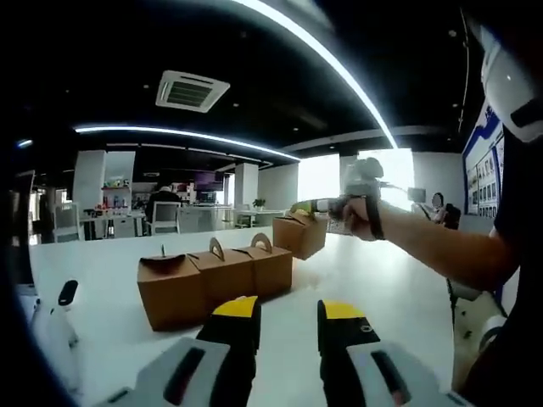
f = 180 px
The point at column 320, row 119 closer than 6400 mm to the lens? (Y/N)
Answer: Y
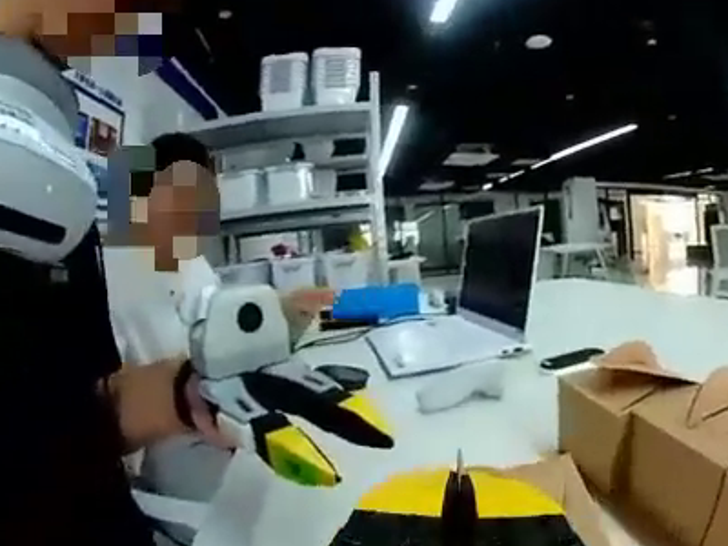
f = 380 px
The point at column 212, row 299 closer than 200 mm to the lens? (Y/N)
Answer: N
